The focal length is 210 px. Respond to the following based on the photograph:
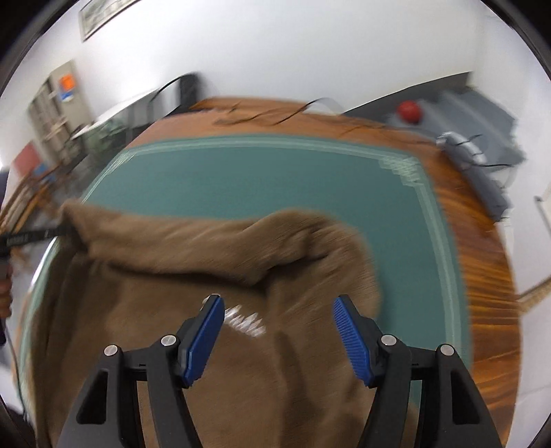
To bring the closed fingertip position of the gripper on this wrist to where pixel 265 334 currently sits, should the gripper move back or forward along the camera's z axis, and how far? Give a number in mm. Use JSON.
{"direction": "forward", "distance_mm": 56}

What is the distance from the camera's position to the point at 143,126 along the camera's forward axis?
1765mm

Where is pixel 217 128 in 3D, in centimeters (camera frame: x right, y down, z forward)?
(-15.5, -28.9, 46.4)

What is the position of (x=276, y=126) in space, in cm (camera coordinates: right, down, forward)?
(-0.5, -27.4, 44.6)

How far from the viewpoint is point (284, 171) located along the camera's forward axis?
1.114 feet

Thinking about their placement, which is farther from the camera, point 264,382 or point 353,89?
point 353,89

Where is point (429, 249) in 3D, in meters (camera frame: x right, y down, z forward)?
(0.212, 0.009, 0.242)

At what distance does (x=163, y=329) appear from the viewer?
0.627ft

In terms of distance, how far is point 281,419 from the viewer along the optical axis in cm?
13.9

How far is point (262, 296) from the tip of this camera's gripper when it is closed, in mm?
80

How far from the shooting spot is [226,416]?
143 millimetres

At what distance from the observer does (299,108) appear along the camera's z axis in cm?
122.8

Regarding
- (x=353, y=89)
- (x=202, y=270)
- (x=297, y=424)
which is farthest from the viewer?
(x=353, y=89)

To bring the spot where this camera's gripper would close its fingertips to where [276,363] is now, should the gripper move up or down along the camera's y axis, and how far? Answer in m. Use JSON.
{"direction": "down", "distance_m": 0.071}

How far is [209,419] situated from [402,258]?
11.19 inches

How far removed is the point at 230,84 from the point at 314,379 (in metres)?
2.059

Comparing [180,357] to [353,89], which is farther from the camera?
[353,89]

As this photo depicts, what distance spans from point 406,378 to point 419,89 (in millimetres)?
2034

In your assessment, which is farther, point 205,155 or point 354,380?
point 205,155

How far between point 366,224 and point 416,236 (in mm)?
79

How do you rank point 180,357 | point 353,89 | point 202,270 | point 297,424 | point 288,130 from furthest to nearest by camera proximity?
point 353,89 → point 288,130 → point 202,270 → point 297,424 → point 180,357

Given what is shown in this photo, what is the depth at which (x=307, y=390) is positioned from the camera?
0.150 metres

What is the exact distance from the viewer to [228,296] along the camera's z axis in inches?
8.20

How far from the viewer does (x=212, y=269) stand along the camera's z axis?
20.7 centimetres

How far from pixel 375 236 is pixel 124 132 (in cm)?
282.0

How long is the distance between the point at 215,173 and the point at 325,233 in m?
0.245

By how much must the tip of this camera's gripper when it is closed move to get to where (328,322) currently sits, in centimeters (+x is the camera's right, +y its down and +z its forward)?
(4.4, 3.5, 4.9)
